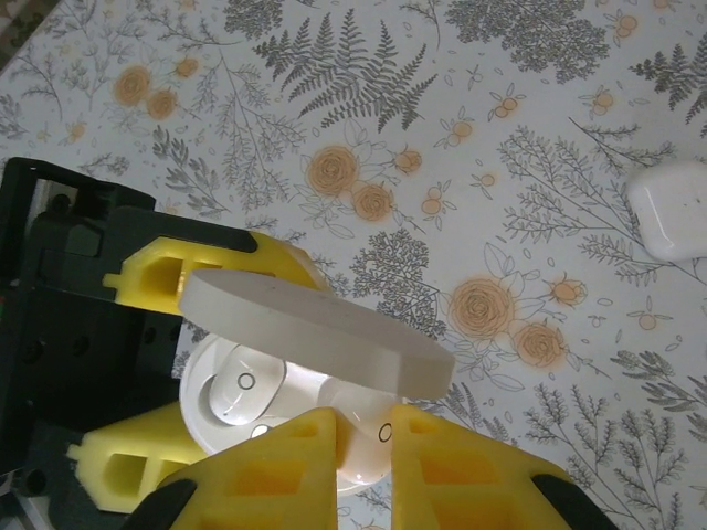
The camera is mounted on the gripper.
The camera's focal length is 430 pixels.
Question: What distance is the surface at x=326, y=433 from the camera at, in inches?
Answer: About 3.1 in from the camera.

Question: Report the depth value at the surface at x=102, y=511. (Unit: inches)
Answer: It's 4.3 in away.

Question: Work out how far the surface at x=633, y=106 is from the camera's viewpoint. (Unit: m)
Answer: Close to 0.285 m.

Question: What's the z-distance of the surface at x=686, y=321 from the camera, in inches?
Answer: It's about 10.0 in away.

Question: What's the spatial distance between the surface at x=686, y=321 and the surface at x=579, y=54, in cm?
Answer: It comes to 19.2 cm.

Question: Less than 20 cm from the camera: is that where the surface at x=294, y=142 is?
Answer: No

